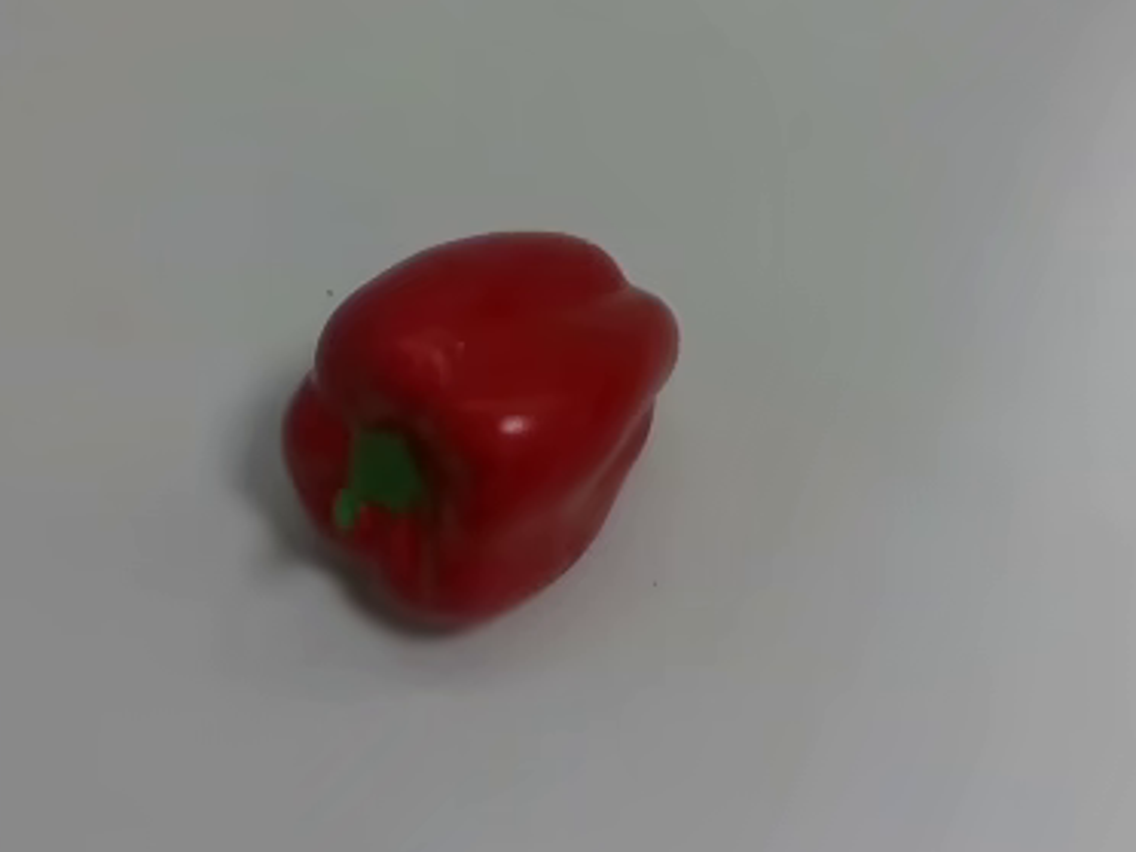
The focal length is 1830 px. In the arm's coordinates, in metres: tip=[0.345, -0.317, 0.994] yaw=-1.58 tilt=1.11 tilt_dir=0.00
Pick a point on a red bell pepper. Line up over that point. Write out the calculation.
Red bell pepper: at (471, 413)
Where the gripper would land: below the picture
Offset right in the picture ≈ -0.048 m
Offset up in the picture ≈ 0.169 m
Picture right, in the arm's axes = (cos(yaw), sin(yaw)) = (cos(-1.58), sin(-1.58)) = (-0.009, -1.000)
Picture up, in the arm's axes = (-sin(yaw), cos(yaw)) = (1.000, -0.009)
Move = offset right × picture right + offset up × picture up = -0.048 × (-0.009, -1.000) + 0.169 × (1.000, -0.009) = (0.169, 0.046) m
New position = tip + move = (0.345, -0.317) + (0.169, 0.046) = (0.514, -0.271) m
Distance to move = √(0.169² + 0.046²) = 0.175 m
Lined up to begin with (within 0.02 m)? 0.175 ≥ 0.02, so no
